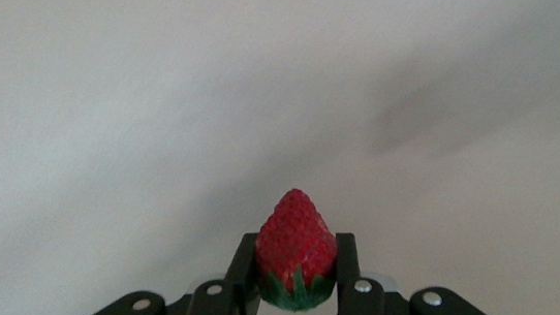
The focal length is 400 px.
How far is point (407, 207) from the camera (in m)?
0.241
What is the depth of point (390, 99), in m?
0.225
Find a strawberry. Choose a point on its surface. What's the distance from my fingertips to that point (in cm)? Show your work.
Where the fingertips would meet: at (298, 253), depth ≈ 16.4 cm
Strawberry: at (296, 251), depth ≈ 13.0 cm
Forward = object depth - fingertip depth = 13.0 - 16.4 = -3.4 cm
Right of the fingertips ≈ 0.1 cm
Down from the fingertips ≈ -1.3 cm
Straight-line distance = √(forward² + right² + down²) = √((-3.4)² + 0.1² + (-1.3)²) = 3.6 cm
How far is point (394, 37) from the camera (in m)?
0.215
